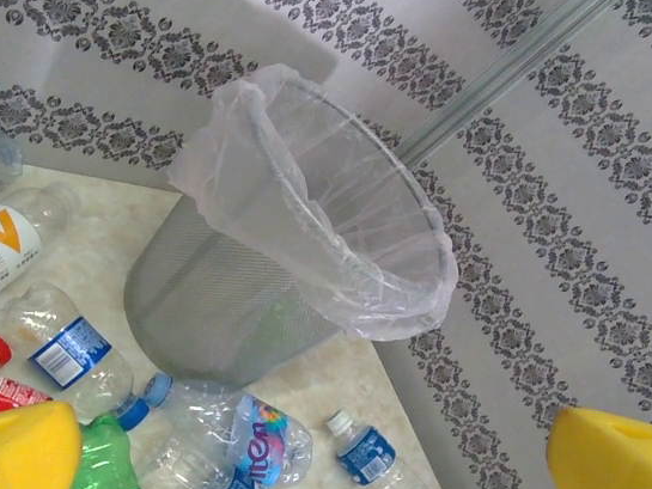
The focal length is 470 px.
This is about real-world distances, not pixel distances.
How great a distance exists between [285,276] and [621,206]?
1.685ft

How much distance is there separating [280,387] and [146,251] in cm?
25.0

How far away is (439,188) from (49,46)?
23.84 inches

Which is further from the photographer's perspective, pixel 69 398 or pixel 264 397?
pixel 264 397

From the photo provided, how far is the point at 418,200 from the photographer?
0.560 meters

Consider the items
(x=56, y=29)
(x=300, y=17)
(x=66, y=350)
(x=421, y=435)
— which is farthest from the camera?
(x=421, y=435)

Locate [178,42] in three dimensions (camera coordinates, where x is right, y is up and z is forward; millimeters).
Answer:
(-156, 214, 497)

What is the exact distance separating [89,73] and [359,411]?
0.565m

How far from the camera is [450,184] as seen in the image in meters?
0.812

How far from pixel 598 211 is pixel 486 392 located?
319 mm

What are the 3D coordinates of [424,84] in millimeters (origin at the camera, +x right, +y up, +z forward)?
(149, 244, 727)

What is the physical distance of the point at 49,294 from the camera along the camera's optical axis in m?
0.405

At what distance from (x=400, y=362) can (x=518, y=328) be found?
215mm

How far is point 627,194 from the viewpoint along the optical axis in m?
0.647

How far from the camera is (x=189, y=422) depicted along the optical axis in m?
0.466

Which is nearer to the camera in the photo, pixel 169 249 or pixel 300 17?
pixel 169 249

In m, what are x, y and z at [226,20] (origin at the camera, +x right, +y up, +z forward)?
(-0.106, 0.238, 0.501)

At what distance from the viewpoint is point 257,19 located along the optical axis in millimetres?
515

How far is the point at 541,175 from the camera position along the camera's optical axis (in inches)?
28.36

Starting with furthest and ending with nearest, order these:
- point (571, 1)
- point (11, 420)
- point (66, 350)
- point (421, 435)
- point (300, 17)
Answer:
point (421, 435) → point (571, 1) → point (300, 17) → point (66, 350) → point (11, 420)

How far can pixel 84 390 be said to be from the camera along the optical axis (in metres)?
0.405

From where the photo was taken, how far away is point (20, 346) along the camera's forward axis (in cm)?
38.9

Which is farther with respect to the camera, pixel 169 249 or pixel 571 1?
pixel 571 1
